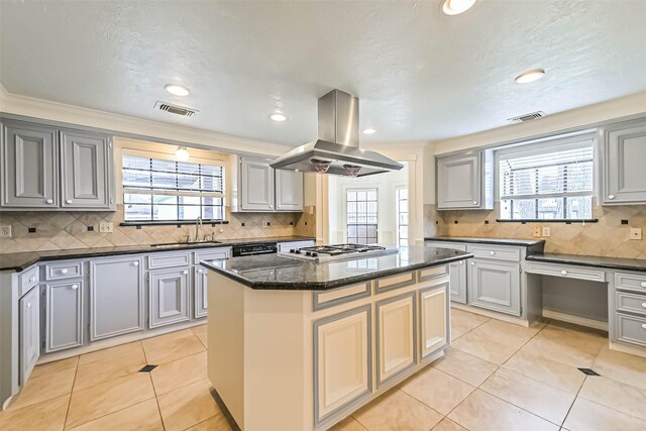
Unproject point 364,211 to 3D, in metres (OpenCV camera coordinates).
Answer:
(0.82, -0.08, 5.52)

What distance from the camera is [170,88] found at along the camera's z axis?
7.72ft

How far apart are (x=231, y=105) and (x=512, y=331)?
3776 mm

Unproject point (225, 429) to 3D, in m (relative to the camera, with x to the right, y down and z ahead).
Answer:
(-0.58, 1.28, 1.68)

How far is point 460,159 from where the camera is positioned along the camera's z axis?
13.3ft

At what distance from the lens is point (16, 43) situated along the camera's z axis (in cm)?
175

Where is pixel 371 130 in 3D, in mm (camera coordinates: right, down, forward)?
(624, -1080, 3570)

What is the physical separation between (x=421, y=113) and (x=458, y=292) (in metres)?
2.39

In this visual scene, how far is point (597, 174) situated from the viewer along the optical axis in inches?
118

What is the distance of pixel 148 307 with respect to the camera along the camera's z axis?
295cm

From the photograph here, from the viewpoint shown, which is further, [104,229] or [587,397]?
[104,229]

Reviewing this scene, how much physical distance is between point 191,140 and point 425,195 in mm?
3310

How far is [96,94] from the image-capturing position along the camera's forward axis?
8.04 feet

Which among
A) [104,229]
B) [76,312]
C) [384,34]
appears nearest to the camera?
[384,34]

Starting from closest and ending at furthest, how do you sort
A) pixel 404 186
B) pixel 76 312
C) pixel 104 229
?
1. pixel 76 312
2. pixel 104 229
3. pixel 404 186

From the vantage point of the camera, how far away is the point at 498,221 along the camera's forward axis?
394 centimetres

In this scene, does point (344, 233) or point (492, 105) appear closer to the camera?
point (492, 105)

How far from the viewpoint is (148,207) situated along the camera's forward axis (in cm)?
358

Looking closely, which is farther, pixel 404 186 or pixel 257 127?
pixel 404 186

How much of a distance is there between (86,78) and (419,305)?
3.13m

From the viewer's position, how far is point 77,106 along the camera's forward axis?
2.69 meters

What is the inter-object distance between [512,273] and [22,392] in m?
4.61

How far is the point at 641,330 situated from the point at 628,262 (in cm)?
59
